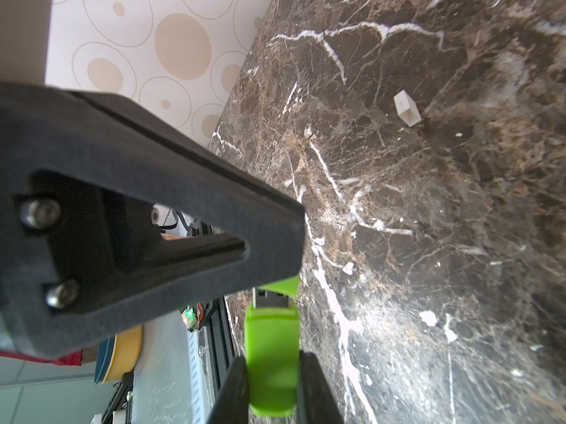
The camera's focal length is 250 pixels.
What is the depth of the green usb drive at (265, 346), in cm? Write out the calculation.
Actual span ≈ 1.8 cm
Opposite edges: (245, 346), (299, 346)
Span in pixels = 299 - 245 = 54 px
Distance from the camera = focal length × actual span / span in pixels = 250 × 1.8 / 54 = 8.3 cm
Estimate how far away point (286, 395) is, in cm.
8.7
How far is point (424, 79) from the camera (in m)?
0.179
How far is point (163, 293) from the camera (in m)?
0.070
